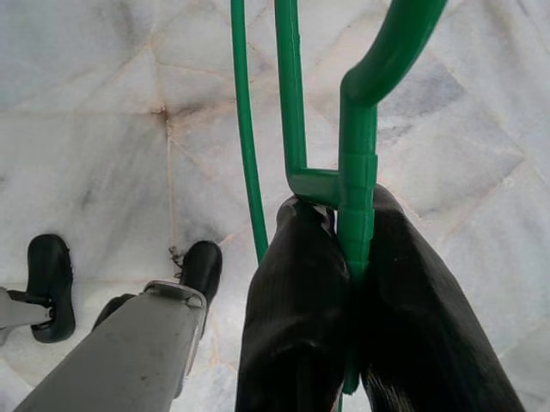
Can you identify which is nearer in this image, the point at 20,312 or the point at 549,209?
the point at 20,312

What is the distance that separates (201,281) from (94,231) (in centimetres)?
22.6

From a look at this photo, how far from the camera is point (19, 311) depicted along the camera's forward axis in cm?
57.3

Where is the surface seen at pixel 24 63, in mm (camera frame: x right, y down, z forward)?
(-468, -260, 646)

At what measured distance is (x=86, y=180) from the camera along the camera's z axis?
0.64 m

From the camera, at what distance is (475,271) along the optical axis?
69.7cm

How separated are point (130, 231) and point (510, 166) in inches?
29.80

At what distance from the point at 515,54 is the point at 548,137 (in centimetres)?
18.6

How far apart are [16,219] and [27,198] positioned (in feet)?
0.14

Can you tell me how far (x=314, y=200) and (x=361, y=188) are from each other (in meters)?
0.02

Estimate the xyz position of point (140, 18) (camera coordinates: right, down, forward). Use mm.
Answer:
(-259, -353, 664)

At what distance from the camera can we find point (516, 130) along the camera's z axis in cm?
70.7

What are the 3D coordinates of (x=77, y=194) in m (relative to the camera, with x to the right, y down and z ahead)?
(-0.364, -0.014, 0.638)

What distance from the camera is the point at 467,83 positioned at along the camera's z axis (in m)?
0.71

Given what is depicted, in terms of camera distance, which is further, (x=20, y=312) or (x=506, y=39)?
(x=506, y=39)

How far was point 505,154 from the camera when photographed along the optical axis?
2.305 ft

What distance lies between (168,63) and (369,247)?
27.27 inches

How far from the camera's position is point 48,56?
0.65 metres

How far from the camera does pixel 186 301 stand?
373mm

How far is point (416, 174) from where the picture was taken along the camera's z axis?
689mm
